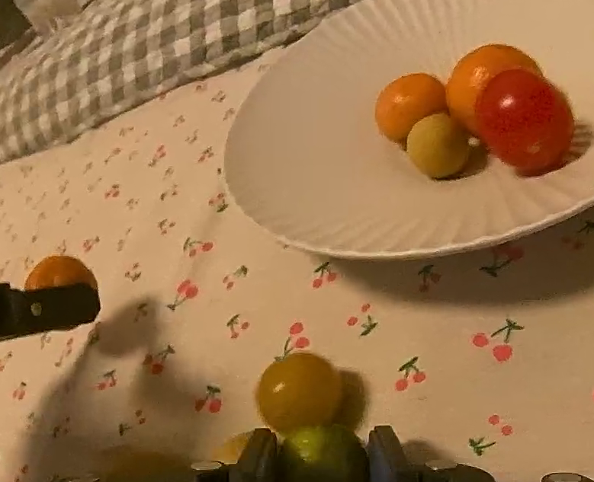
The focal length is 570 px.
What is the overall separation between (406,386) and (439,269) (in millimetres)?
49

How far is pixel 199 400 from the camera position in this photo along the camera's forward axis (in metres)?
0.228

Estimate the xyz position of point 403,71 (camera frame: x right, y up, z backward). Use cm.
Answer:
(5.6, 9.1, -29.0)

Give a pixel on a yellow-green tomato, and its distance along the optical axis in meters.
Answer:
(299,391), 0.179 meters

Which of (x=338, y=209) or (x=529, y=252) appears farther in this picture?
(x=338, y=209)

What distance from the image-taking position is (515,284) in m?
0.189

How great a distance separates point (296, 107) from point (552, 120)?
142 millimetres

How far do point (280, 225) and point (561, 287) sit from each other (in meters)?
0.104

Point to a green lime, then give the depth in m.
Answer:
[322,480], 0.123 m

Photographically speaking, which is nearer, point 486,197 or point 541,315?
point 541,315

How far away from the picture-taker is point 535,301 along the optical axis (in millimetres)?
181

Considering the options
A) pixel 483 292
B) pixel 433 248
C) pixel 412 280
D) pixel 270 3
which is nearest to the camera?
pixel 433 248

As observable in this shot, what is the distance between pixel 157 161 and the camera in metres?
0.397

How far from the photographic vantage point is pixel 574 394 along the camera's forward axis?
15.2cm

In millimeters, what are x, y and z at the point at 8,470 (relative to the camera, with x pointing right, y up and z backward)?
(-158, -119, -261)

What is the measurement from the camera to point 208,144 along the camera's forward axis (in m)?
0.370

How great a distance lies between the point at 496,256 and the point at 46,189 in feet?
1.372

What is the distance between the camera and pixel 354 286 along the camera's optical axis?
229 millimetres

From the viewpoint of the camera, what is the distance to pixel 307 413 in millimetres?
178
